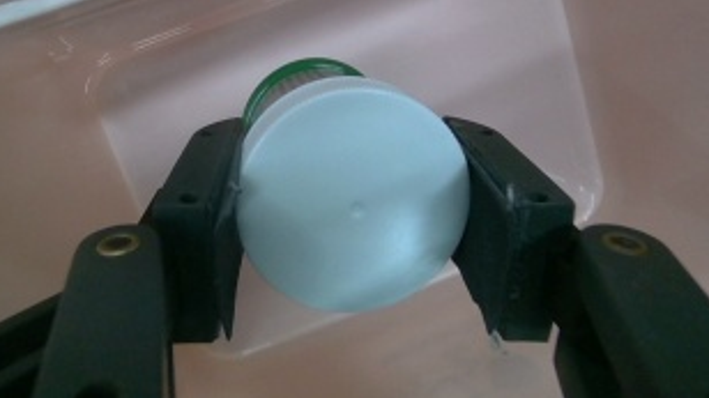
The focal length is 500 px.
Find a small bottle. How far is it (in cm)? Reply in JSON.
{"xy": [348, 189], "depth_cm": 8.6}
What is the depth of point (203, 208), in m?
0.07
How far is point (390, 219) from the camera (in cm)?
8.8
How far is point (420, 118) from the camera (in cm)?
8.6
